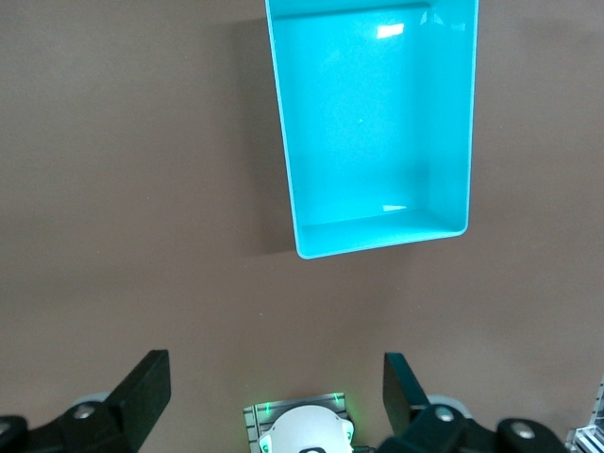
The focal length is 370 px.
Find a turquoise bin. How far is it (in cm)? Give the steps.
Position in the image: (374, 75)
Edges: (282, 129), (471, 129)
Span in pixels = 471 - 282 = 189 px
True span: about 25.5 cm
Depth = focal length * true span / span in pixels = 370 * 25.5 / 189 = 49.9 cm
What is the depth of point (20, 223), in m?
0.527
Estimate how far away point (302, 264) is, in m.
0.605
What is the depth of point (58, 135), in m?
0.495
